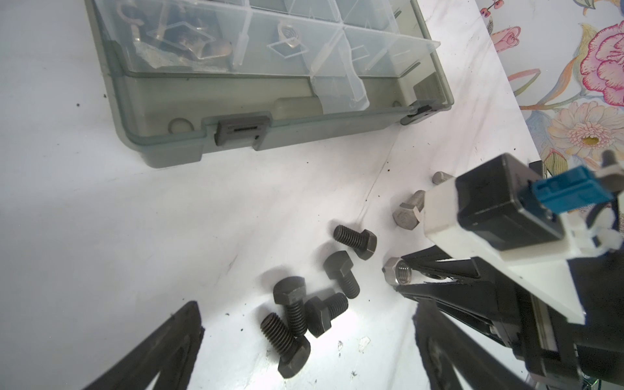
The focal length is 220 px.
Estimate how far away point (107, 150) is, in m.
0.13
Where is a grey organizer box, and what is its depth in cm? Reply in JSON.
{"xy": [224, 75], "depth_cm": 17.2}
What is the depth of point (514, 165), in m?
0.10
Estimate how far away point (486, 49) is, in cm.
46.9
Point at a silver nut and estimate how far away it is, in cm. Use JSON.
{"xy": [397, 271], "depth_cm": 20.5}
